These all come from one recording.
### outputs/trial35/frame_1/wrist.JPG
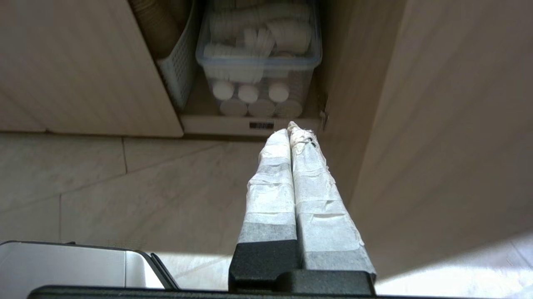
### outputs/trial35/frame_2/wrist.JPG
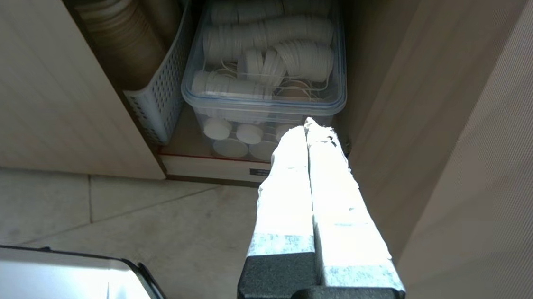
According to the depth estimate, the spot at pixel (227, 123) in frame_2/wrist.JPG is 63.0 cm from the camera.
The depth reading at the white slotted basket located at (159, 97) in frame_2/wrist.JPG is 64.6 cm.
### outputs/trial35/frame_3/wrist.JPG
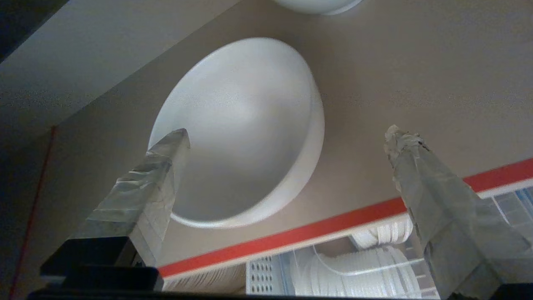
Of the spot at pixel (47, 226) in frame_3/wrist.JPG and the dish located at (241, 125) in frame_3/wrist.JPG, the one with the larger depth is the spot at pixel (47, 226) in frame_3/wrist.JPG.
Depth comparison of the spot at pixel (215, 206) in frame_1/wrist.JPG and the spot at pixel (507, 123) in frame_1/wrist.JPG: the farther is the spot at pixel (215, 206) in frame_1/wrist.JPG.
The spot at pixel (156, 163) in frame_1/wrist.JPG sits 82.1 cm from the camera.
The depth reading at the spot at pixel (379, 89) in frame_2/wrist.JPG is 44.6 cm.
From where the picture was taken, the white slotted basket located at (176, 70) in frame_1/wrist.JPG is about 72.2 cm away.
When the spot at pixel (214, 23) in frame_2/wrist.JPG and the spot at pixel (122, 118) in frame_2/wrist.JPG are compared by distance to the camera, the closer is the spot at pixel (122, 118) in frame_2/wrist.JPG.
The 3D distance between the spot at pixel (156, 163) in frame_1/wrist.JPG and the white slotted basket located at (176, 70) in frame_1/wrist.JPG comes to 29.1 cm.
